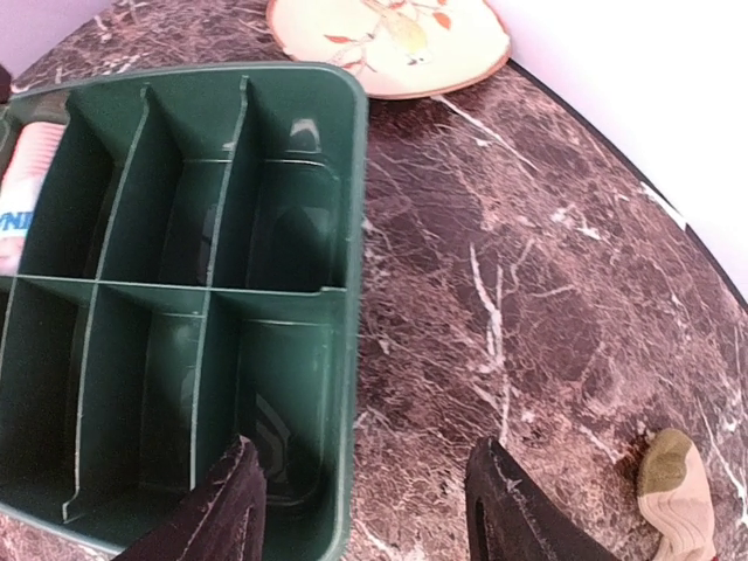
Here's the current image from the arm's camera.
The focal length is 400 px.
Based on the image, should the gripper go left or right to retreat from the sock at (673, 485)?
=> left
Would the green compartment tray at (231, 224) require a move to the left to line up with the stationary gripper?
=> no
Given the sock at (673, 485), is the green compartment tray at (231, 224) down or up from it in the picture?
=> up
